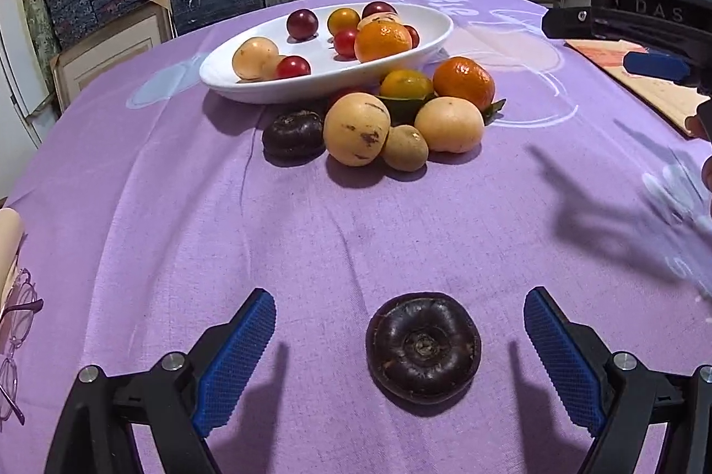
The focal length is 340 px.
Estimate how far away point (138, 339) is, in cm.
12.7
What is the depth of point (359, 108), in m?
0.18
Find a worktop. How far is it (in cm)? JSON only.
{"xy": [454, 220], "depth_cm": 18.0}
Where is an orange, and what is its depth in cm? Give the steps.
Location: (463, 81)
Opposite edges: (435, 70), (495, 92)
Span in pixels = sqrt((495 - 435)**2 + (92 - 70)**2) = 64 px
Real span ~ 4.5 cm
Distance = focal length * real span / span in pixels = 340 * 4.5 / 64 = 23.9 cm
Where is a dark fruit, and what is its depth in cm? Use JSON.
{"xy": [422, 347], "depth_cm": 11.4}
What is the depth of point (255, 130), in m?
0.25
